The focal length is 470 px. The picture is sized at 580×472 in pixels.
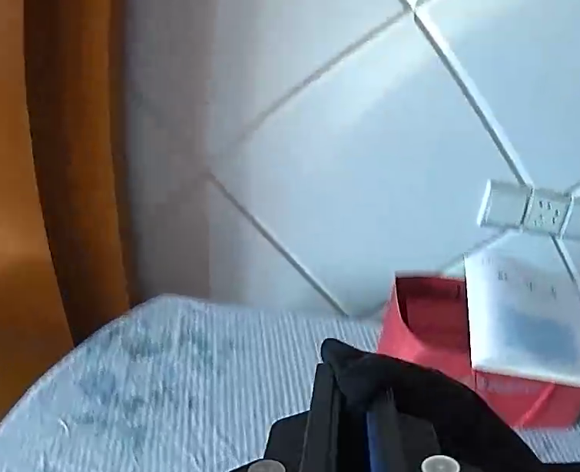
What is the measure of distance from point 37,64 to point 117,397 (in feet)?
1.565

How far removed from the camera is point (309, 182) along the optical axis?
0.778 metres

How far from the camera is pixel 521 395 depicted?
0.456 m

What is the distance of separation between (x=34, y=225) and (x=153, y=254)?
9.98 inches

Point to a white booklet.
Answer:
(537,328)

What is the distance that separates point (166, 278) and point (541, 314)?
2.241 feet

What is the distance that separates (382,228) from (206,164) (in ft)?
1.046

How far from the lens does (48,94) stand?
0.618m

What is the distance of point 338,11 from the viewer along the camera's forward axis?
638 mm

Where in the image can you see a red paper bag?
(429, 328)

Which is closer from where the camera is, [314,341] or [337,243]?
[314,341]

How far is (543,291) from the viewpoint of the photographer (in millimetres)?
498

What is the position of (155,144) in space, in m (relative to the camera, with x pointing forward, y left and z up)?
(0.768, 0.229, 0.155)

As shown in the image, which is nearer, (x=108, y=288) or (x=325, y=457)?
(x=325, y=457)

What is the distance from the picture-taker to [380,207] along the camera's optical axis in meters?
0.787

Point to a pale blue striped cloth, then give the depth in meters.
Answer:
(137, 413), 0.506 meters

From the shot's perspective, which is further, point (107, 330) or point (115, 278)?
point (115, 278)

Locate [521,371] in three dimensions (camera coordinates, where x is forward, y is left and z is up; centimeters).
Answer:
(40.1, -21.9, -13.0)

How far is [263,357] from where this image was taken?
0.601 m

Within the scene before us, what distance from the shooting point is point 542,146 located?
0.697 metres
